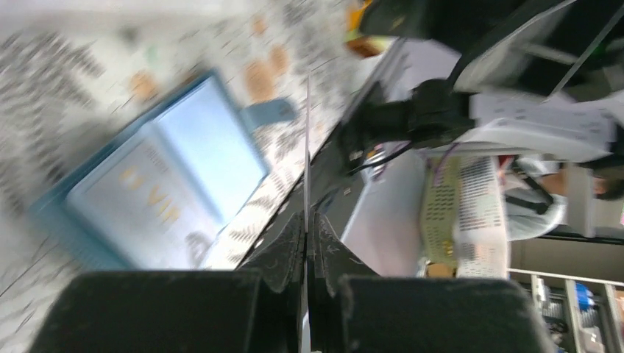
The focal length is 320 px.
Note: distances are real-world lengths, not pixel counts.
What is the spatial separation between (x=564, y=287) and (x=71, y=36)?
4.888m

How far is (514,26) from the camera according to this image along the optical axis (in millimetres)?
137

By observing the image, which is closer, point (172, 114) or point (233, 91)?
point (172, 114)

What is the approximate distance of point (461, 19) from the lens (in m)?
0.203

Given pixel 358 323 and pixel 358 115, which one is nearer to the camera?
pixel 358 323

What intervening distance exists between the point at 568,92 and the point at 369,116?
24.6 centimetres

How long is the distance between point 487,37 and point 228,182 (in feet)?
0.627

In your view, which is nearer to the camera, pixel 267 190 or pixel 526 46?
pixel 526 46

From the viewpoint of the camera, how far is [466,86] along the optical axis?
0.142 m

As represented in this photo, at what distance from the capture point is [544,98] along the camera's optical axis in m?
0.175

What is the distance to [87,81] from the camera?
173mm

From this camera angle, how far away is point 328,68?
1.345ft

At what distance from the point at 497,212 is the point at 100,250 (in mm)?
756

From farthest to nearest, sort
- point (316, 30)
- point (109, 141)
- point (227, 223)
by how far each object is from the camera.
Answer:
point (316, 30), point (227, 223), point (109, 141)

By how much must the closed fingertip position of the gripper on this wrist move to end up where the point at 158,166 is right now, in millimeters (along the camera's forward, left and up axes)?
(44, 93, 27)

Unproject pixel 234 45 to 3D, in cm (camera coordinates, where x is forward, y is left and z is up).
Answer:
(26.7, 6.7, 11.4)

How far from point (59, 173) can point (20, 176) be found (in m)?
0.015

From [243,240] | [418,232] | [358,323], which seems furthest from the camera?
[418,232]

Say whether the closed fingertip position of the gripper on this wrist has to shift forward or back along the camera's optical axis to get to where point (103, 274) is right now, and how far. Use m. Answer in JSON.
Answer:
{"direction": "back", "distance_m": 0.116}

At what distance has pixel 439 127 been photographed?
41.5 cm

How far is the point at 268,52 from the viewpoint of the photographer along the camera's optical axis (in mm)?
307

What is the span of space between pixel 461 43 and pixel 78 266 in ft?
0.869

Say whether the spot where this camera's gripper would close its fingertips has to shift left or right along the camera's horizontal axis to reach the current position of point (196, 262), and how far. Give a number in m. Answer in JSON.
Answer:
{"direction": "left", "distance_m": 0.077}

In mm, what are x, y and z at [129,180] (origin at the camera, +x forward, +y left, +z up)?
(174, 102, 0)

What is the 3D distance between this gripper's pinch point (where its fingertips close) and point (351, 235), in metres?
0.324

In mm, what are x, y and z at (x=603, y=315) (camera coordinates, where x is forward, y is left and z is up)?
(3358, -3097, -1456)

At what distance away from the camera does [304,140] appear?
0.359 m
